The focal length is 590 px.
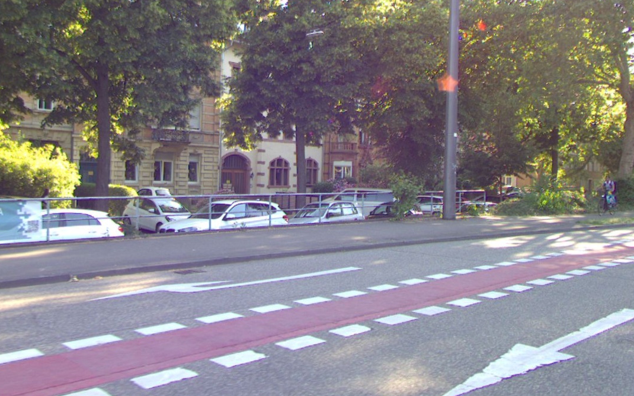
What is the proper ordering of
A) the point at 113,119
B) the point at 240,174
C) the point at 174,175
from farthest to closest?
1. the point at 240,174
2. the point at 174,175
3. the point at 113,119

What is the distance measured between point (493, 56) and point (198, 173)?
795 inches

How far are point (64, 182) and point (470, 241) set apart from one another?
19.1m

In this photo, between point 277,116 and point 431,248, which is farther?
point 277,116

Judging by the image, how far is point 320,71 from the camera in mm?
25994

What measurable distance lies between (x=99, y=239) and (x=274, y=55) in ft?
53.5

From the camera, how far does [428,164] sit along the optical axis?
34979mm

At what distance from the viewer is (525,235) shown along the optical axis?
1614 cm

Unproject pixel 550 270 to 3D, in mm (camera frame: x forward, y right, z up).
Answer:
(10301, 3744, -1116)

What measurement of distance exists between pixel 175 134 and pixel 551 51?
2211 cm

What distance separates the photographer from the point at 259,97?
26.3m

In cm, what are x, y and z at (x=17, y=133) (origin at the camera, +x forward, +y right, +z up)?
(3048, -1651, 342)

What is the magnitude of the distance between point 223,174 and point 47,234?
3203 cm

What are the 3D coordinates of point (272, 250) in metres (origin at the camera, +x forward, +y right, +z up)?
(11.22, -0.87, -0.94)

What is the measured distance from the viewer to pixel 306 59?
26.3m

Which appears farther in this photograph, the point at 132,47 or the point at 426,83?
the point at 426,83

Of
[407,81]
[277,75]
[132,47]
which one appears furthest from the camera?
[407,81]

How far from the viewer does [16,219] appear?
10253 mm

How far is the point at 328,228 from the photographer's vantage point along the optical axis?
15.1m

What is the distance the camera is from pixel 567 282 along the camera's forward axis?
9.19m

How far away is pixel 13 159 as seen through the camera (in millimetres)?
23874

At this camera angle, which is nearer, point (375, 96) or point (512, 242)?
point (512, 242)

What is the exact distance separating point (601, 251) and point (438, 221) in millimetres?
5783
